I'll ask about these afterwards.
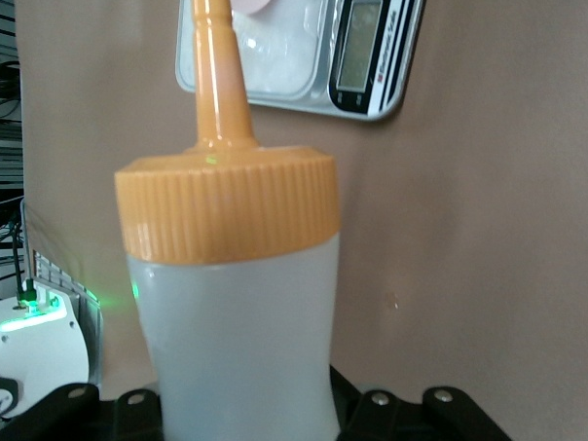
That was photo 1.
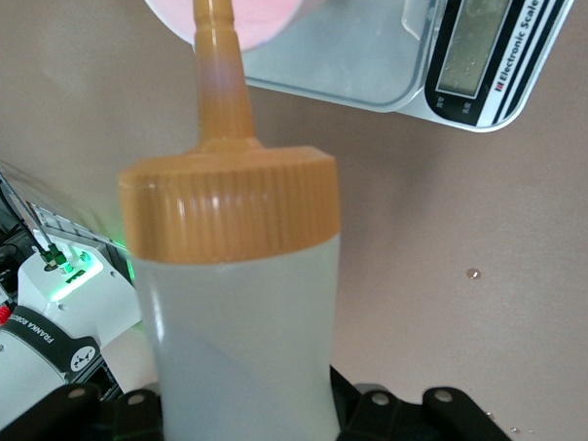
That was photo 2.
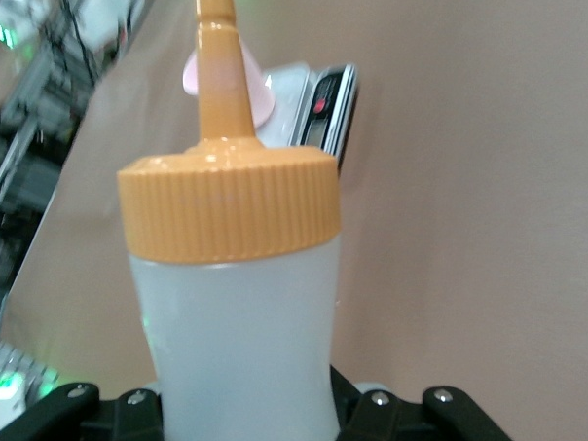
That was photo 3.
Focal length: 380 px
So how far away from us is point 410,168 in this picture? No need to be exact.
36 centimetres.

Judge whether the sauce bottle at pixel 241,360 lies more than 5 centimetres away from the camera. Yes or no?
Yes.

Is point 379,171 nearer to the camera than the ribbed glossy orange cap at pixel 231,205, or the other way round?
The ribbed glossy orange cap at pixel 231,205.

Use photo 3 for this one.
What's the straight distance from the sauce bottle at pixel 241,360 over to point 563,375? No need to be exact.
26 centimetres.

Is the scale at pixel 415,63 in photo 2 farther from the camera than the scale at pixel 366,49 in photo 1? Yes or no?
No.

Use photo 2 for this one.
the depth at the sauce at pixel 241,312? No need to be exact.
9 centimetres.

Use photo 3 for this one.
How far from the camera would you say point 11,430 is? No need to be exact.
9 centimetres.

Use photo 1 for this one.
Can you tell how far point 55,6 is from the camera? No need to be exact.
51 centimetres.

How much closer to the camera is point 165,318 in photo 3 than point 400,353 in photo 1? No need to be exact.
17 centimetres.

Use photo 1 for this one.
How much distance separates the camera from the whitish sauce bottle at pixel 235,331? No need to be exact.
8 centimetres.

